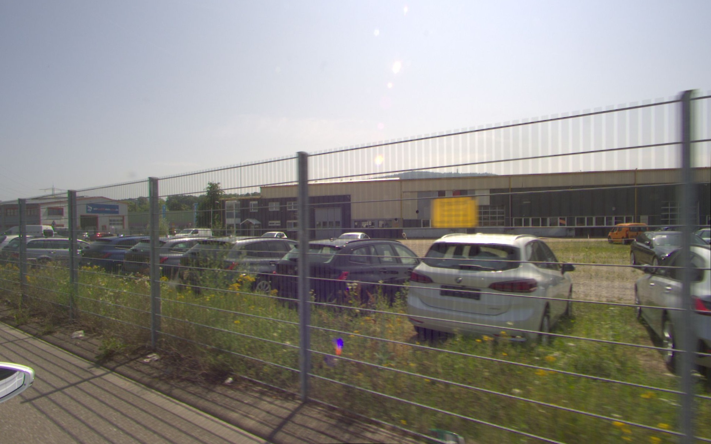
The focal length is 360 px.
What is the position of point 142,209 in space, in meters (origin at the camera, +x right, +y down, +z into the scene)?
(-2.69, -0.24, 4.57)

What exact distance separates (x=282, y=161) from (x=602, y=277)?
12855 mm

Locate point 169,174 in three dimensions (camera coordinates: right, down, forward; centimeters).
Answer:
(-218, -61, 426)

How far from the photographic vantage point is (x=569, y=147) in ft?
6.54

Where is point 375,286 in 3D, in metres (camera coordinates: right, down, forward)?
(0.34, 1.00, 6.50)

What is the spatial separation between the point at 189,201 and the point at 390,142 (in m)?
2.42

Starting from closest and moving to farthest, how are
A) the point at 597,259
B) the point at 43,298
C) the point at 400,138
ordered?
the point at 400,138, the point at 43,298, the point at 597,259

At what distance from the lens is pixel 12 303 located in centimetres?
738

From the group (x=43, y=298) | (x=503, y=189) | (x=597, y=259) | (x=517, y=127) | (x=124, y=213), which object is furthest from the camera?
(x=503, y=189)

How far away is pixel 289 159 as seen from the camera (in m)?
3.21

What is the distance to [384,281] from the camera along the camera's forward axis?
5284mm

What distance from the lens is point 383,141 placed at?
263 cm

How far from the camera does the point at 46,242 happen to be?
6534 millimetres

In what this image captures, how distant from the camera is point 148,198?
459cm

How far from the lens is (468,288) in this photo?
4555mm

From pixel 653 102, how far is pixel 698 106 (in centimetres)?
18

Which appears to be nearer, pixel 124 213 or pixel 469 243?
pixel 469 243

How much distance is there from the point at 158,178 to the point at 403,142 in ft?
11.0

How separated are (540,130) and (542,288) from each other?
2971 mm

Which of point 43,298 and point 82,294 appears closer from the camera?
point 82,294

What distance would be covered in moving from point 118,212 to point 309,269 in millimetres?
3449

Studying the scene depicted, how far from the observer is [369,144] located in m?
2.71

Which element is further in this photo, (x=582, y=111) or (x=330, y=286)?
(x=330, y=286)
